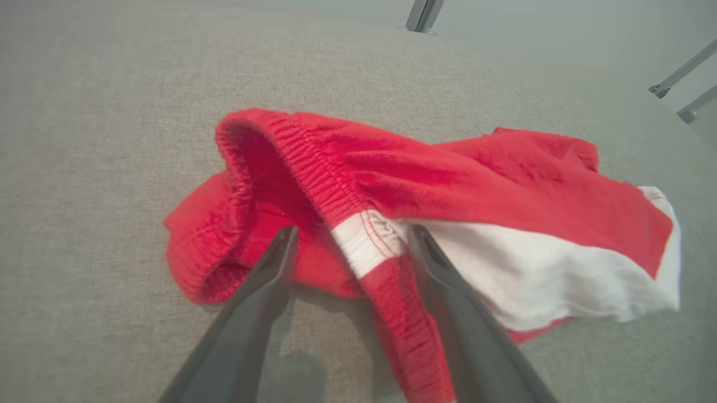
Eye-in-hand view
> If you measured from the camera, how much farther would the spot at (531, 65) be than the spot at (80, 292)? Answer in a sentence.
How much farther the spot at (531, 65) is than the spot at (80, 292) from the camera: 240 mm.
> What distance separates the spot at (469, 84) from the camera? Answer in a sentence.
From the viewpoint of this photo, the spot at (469, 84) is 273 mm away.
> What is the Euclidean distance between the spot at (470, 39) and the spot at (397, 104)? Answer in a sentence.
A straight line from the spot at (470, 39) to the spot at (397, 104) would be 599 mm long.
